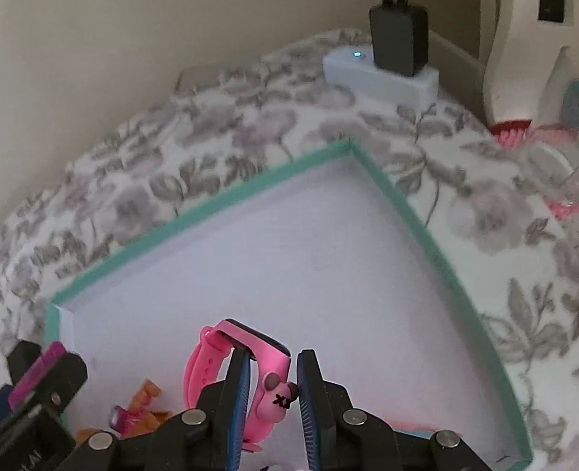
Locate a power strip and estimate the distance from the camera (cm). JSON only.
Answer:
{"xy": [378, 72], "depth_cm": 25.7}

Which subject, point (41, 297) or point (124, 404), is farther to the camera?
point (41, 297)

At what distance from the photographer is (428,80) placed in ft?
0.79

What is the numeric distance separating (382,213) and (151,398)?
199 mm

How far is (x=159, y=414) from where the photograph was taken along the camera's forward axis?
0.16 m

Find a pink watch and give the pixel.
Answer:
(251, 365)

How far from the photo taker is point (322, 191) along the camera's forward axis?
0.23 metres

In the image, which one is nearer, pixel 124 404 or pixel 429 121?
pixel 124 404

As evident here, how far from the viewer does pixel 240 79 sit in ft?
1.19

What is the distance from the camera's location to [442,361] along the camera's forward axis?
0.489 feet

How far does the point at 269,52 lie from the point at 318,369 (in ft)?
1.52

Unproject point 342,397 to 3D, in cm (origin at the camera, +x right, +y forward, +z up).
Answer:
(1.7, 8.5, -5.0)

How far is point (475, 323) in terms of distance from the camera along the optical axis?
0.14m

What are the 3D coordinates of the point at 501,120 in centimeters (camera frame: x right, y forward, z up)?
(20.7, 23.5, 12.0)

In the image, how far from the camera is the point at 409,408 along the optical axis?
0.14 metres

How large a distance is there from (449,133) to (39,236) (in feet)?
1.64

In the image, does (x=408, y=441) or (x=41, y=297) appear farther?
(x=41, y=297)

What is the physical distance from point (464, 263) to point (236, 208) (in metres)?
0.16

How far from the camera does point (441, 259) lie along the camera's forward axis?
0.15 metres
